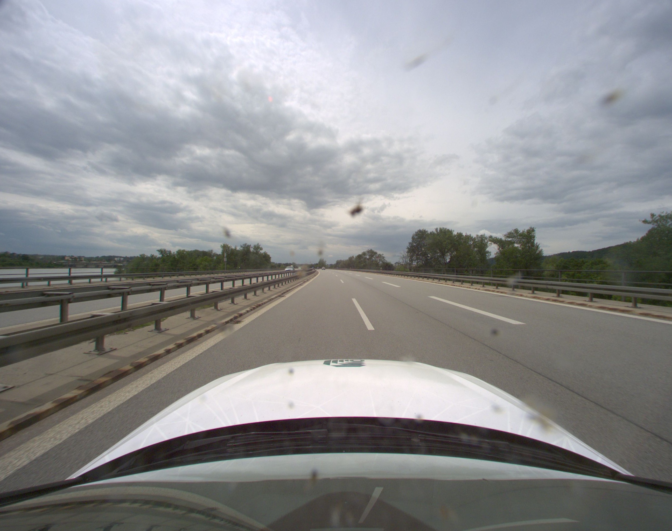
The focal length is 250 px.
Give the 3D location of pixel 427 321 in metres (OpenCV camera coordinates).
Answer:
(2.34, 1.54, 6.80)

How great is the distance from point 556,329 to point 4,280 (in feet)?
80.7

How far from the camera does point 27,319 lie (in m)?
5.68

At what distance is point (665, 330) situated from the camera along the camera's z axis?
547 centimetres

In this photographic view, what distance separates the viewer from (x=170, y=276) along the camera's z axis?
92.8 feet

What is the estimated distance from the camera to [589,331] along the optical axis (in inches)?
215

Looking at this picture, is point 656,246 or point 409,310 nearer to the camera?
point 409,310

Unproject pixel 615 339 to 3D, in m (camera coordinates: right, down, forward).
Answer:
(5.36, 1.45, 4.90)

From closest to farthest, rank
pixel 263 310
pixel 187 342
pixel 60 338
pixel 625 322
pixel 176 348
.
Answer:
pixel 60 338, pixel 176 348, pixel 187 342, pixel 625 322, pixel 263 310

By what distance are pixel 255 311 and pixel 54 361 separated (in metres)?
5.31

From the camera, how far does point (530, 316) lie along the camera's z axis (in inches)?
282

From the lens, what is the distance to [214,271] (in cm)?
3805

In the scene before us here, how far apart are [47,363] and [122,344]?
98cm

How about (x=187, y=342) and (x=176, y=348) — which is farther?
(x=187, y=342)

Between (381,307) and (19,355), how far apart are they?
26.9 ft

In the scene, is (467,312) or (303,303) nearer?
(467,312)

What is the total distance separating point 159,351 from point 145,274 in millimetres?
25219

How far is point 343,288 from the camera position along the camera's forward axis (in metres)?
17.1

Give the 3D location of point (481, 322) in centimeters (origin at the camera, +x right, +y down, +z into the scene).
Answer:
(366, 151, 654)

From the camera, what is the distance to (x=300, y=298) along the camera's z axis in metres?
12.5

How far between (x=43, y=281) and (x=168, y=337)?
59.4 feet

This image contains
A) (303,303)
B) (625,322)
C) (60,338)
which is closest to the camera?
(60,338)

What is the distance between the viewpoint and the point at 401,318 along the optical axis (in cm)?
733
